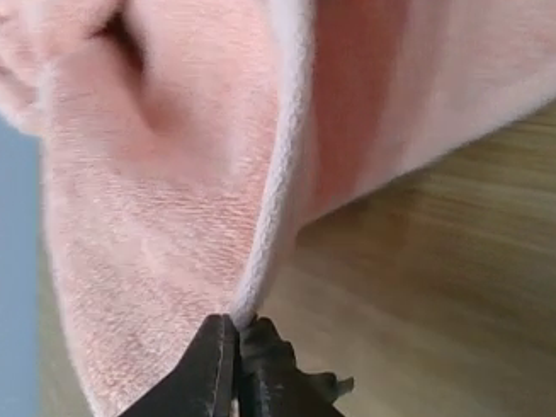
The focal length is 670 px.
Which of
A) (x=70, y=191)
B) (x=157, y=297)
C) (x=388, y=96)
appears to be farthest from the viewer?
(x=70, y=191)

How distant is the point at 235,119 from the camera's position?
0.162m

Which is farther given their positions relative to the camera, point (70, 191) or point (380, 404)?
point (70, 191)

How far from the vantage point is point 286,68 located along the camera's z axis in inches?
4.97

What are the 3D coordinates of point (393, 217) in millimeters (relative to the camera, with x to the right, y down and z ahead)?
(25, 2, 148)

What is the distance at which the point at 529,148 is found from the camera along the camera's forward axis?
0.118m

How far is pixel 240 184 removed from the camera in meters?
0.150

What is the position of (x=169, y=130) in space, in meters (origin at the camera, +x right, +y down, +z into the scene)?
(-0.029, -0.021, 0.180)

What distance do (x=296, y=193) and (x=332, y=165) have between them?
0.054 ft

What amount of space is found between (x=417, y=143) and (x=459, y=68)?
0.056 ft

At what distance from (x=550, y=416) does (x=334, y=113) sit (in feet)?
0.235

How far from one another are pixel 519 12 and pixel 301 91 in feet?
0.127

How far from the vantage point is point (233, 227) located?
0.146 metres

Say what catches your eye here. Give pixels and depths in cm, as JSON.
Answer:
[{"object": "towels", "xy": [165, 131], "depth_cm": 18.0}]

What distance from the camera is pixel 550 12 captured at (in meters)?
0.108

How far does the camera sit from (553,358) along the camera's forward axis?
11.4cm

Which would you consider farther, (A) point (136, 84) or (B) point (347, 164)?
(A) point (136, 84)

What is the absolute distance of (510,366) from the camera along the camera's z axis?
0.399ft
